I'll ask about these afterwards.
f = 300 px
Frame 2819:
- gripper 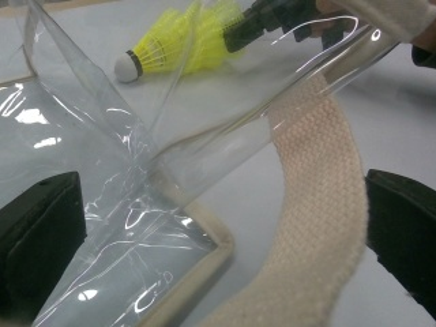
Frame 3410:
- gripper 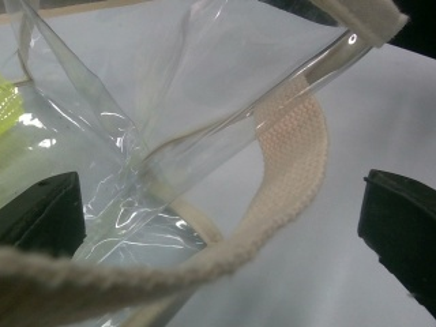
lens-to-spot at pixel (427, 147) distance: 12.1 inches
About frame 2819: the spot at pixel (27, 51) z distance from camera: 11.4 inches
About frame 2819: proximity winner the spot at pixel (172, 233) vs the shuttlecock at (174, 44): the spot at pixel (172, 233)
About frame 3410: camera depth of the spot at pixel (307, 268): 7.0 inches
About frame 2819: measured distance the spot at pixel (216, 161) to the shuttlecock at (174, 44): 5.7 inches
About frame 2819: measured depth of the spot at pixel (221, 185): 8.1 inches
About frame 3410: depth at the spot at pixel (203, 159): 8.5 inches
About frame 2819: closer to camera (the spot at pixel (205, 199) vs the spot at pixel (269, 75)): the spot at pixel (205, 199)
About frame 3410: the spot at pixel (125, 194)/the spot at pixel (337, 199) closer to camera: the spot at pixel (125, 194)
